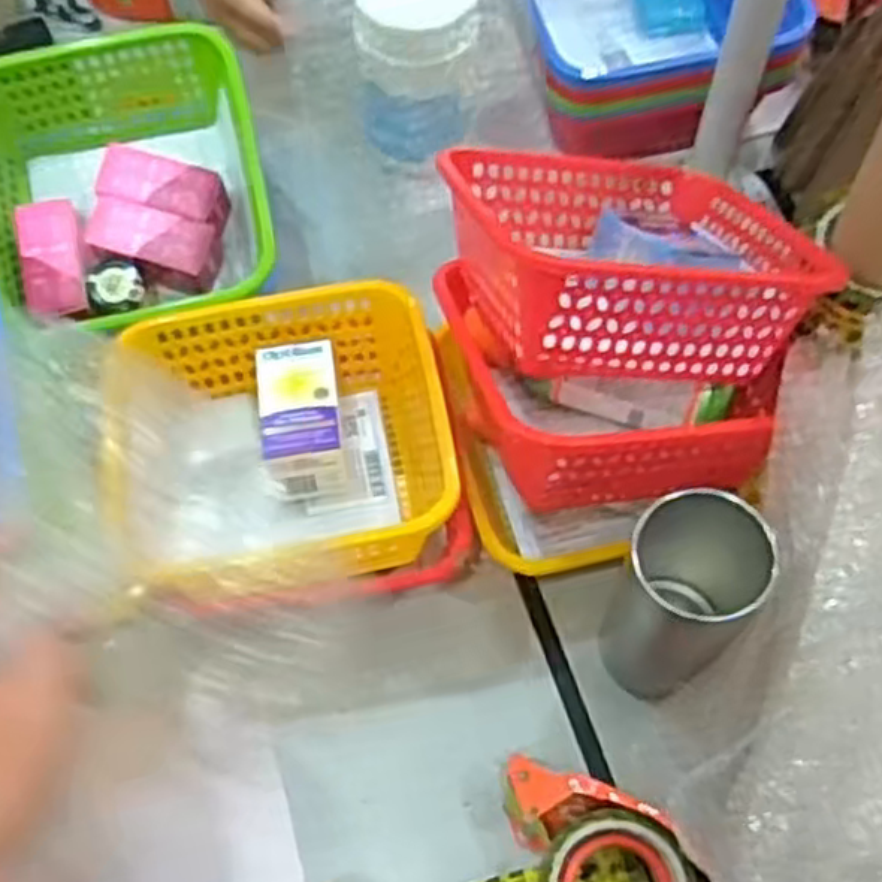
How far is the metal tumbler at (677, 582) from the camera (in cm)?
70.2
